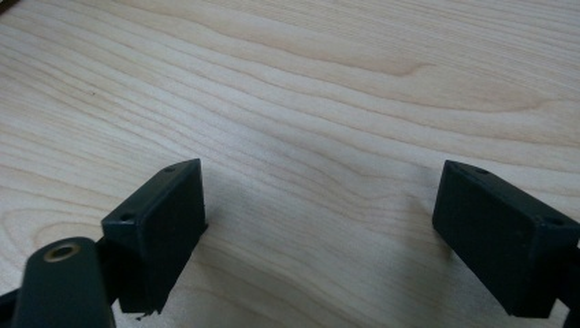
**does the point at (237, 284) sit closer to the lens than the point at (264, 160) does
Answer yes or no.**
yes

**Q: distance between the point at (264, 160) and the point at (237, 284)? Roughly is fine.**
roughly 45 mm

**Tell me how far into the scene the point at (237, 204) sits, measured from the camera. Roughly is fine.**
roughly 105 mm

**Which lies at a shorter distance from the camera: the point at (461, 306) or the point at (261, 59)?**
the point at (461, 306)

